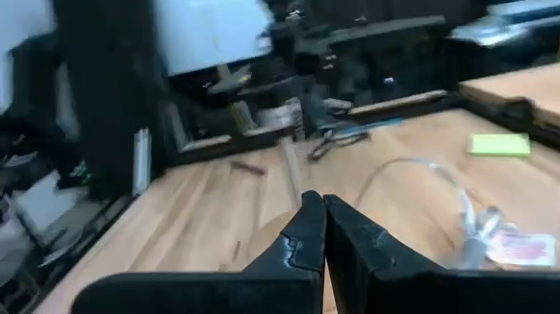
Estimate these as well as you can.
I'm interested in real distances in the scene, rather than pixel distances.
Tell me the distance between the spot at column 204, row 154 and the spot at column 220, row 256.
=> 41.3 cm.
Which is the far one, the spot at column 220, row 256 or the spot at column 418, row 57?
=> The spot at column 418, row 57.
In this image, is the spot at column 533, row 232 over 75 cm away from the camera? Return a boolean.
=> False
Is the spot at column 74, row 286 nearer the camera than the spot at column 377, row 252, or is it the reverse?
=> The spot at column 377, row 252.
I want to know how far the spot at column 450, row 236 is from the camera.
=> 33.3 cm.
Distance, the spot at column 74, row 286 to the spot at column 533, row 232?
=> 54.6 cm.
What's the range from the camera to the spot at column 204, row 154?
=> 77.4 cm.
